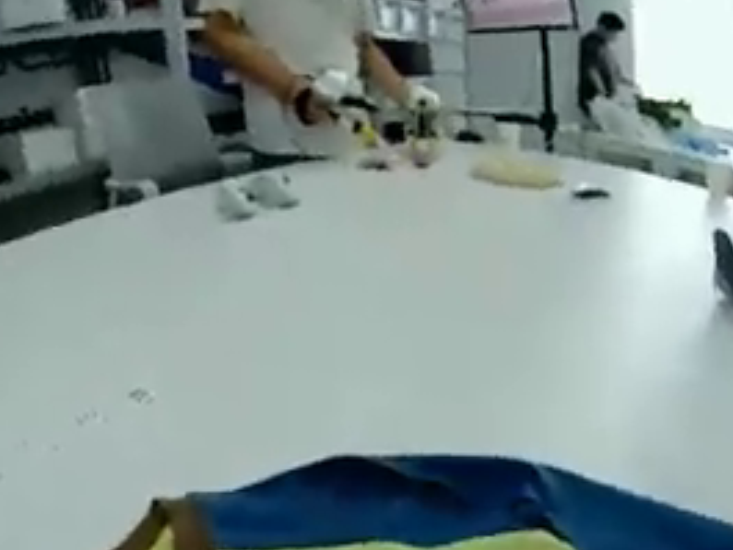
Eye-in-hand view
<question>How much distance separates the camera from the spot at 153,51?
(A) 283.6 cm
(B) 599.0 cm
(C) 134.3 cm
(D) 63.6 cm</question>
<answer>A</answer>
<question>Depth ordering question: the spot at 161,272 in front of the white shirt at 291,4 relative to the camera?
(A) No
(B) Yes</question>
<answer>B</answer>
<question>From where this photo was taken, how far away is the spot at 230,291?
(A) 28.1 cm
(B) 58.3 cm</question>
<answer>B</answer>
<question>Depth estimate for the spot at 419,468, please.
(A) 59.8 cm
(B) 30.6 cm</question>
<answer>B</answer>
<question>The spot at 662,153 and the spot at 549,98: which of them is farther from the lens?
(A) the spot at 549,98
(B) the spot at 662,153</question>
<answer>B</answer>
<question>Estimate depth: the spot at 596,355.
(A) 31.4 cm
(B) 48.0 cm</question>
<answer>B</answer>
